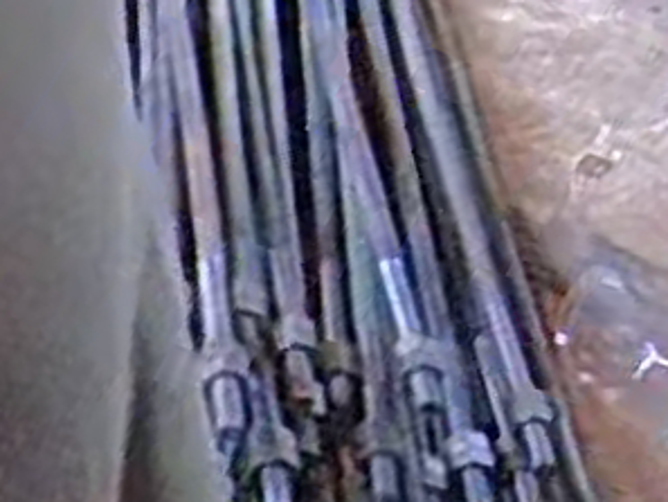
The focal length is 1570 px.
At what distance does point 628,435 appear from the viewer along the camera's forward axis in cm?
76.1

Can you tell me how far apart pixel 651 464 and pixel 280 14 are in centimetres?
34.8

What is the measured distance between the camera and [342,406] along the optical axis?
0.675 m

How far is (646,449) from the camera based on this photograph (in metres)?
0.755

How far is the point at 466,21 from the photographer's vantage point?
1084mm

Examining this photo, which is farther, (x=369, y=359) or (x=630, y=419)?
(x=630, y=419)

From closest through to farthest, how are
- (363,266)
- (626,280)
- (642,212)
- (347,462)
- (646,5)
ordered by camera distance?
(347,462) → (363,266) → (626,280) → (642,212) → (646,5)

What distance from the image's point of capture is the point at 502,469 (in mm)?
689

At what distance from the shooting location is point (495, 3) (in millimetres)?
1089

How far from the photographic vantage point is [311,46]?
0.893 metres

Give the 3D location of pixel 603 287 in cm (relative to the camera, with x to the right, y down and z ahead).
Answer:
(14.1, 1.9, 81.6)

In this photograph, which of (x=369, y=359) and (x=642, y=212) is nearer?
(x=369, y=359)

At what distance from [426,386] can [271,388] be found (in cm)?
7.0

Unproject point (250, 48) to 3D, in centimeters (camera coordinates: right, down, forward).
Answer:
(-4.7, -11.3, 88.3)

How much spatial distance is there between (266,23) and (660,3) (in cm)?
32.3

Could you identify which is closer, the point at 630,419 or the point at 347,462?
the point at 347,462

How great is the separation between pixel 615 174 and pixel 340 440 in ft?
1.113

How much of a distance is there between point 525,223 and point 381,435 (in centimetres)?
23.0

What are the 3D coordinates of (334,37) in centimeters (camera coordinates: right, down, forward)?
(0.0, -12.5, 91.7)

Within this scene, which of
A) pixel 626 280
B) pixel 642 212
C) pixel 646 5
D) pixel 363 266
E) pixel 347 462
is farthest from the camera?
pixel 646 5

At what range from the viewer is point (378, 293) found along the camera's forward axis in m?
0.732

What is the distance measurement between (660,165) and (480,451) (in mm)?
326

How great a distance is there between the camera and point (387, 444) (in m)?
0.671
